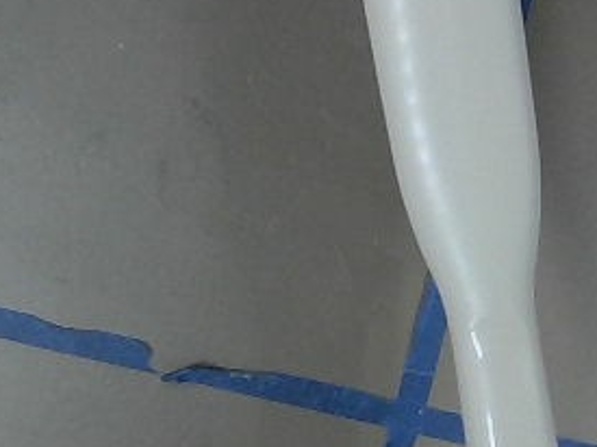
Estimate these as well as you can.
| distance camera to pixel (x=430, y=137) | 0.26m |
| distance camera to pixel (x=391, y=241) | 0.31m |
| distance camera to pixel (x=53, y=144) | 0.32m |
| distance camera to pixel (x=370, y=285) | 0.32m |
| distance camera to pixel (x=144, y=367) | 0.33m |
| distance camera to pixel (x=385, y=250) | 0.31m |
